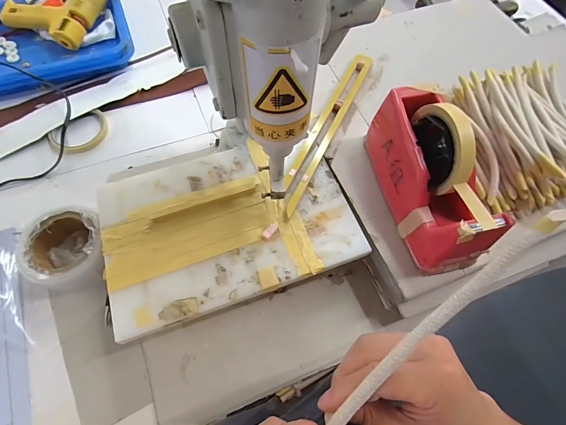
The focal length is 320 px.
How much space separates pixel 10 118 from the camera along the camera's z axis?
0.52 m

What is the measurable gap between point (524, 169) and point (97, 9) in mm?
720

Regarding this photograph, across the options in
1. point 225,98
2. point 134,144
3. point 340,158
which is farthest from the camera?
point 134,144

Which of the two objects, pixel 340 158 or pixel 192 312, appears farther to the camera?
pixel 340 158

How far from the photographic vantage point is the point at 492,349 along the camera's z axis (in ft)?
3.73

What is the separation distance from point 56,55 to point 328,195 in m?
0.56

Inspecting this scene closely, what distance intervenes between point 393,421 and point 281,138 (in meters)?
0.22

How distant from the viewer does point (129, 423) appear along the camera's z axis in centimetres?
35.8

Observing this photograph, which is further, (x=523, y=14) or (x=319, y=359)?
(x=523, y=14)

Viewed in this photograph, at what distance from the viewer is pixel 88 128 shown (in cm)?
51.9

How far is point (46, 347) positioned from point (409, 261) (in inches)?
17.41

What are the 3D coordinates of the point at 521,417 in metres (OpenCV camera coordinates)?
(0.817, 0.704, 1.113)

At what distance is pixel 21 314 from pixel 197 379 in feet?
0.77

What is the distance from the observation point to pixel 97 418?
353 millimetres

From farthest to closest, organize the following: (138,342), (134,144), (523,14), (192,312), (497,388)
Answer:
(497,388)
(523,14)
(134,144)
(138,342)
(192,312)

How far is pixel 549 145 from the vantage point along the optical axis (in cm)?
39.1

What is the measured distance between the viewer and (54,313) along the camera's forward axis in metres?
0.40

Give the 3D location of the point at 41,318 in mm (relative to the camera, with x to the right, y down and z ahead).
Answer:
(-298, 130, 397)

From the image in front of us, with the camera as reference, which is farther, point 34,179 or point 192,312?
point 34,179

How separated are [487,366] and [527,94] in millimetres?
1091

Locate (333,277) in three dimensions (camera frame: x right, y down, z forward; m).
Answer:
(0.068, 0.088, 0.436)

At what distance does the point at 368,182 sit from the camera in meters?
0.43

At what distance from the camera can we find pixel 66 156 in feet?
1.62
